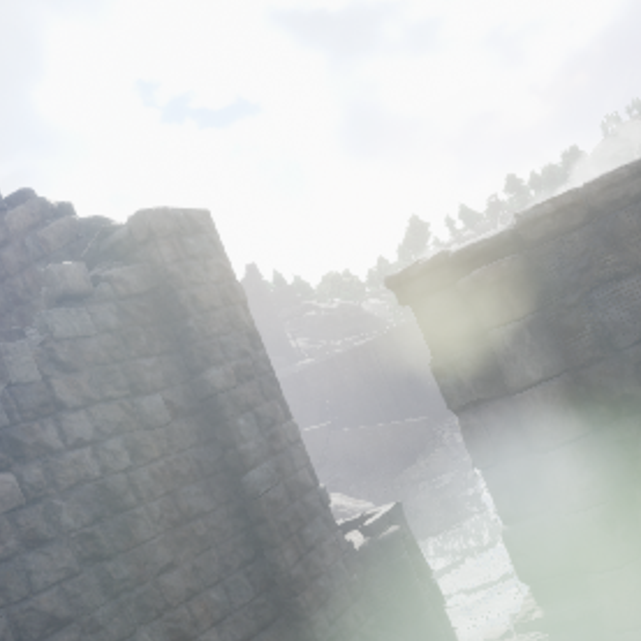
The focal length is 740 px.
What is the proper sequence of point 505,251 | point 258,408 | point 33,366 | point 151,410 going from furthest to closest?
point 258,408 → point 151,410 → point 33,366 → point 505,251

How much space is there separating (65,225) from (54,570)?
17.3ft

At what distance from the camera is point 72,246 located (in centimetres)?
1154

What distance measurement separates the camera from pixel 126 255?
35.0 feet

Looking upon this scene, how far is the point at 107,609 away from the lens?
8149 millimetres

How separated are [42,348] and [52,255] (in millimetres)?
3171

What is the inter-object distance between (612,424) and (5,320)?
932cm

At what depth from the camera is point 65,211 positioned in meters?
12.2

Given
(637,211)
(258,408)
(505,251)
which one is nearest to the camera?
(637,211)

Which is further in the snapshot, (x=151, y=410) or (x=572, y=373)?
(x=151, y=410)

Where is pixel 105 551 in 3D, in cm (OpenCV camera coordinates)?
(-222, 252, 841)

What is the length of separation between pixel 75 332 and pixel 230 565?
11.0 ft

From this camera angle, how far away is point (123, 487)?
8901 mm

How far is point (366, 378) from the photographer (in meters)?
52.6

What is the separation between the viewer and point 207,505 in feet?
31.7

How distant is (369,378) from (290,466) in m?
42.2

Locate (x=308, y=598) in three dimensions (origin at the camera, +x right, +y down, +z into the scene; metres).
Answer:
(-0.12, 3.77, 9.94)

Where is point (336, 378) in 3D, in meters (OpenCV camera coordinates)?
(1.49, 4.42, 54.89)

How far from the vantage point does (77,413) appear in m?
8.86

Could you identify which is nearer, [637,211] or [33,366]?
[637,211]

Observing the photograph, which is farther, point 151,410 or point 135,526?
point 151,410

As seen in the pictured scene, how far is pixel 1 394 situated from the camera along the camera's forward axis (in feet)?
27.5

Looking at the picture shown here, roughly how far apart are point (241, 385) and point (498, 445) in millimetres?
4393
